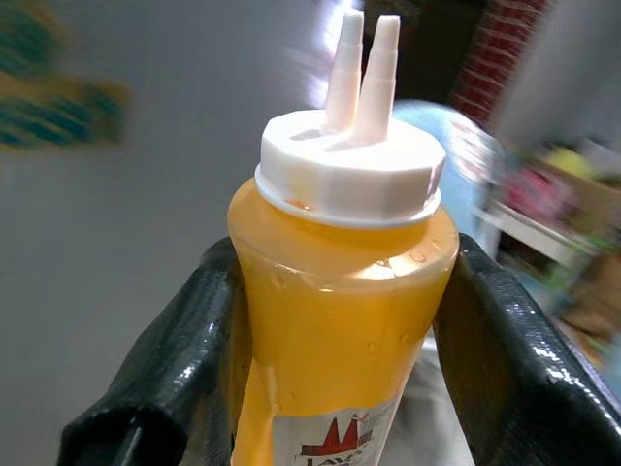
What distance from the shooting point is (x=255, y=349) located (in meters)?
0.08

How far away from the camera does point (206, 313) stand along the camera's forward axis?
62 mm

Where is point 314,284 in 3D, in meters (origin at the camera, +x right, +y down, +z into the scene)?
(0.001, 0.009, 0.065)

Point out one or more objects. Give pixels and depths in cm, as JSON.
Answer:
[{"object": "yellow sauce bottle", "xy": [339, 291], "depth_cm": 6.5}]

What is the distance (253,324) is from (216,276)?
15 millimetres

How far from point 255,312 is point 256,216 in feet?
0.06

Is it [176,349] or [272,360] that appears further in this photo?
[272,360]

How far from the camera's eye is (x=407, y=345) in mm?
79

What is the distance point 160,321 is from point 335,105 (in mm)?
47

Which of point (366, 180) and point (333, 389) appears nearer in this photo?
point (366, 180)

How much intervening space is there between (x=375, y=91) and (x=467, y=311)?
1.70 inches

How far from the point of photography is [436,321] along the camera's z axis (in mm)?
92

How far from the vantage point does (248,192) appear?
7.9cm

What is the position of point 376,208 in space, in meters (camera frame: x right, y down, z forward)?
(0.011, -0.004, 0.063)

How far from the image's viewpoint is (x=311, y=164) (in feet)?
0.20

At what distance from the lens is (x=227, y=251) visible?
0.249 ft

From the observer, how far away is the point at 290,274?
0.216 feet
